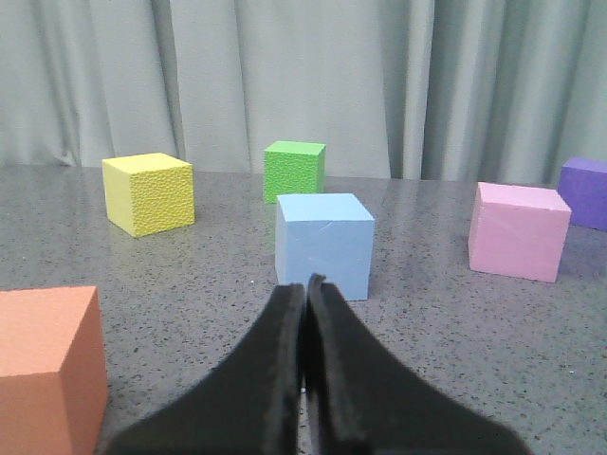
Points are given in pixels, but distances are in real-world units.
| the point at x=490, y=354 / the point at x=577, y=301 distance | 109 millimeters |
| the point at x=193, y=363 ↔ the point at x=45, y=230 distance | 253 millimeters |
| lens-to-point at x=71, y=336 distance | 175 millimeters |
